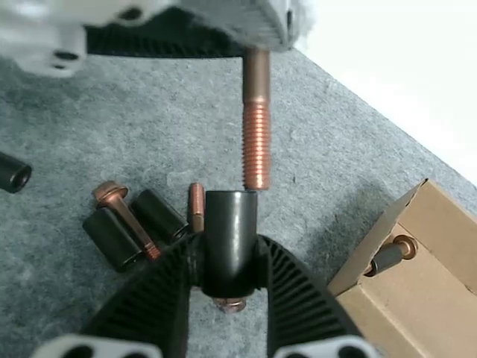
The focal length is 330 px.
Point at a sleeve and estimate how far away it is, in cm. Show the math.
Position in the image: (230, 238)
Edges: (228, 190), (228, 297)
Apparent span = 297 - 190 = 107 px
Physical span ≈ 3.6 cm
Distance = focal length × physical span / apparent span = 330 × 3.6 / 107 = 11.1 cm
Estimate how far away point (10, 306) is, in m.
0.15
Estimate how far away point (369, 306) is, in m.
0.17
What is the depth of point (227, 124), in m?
0.29
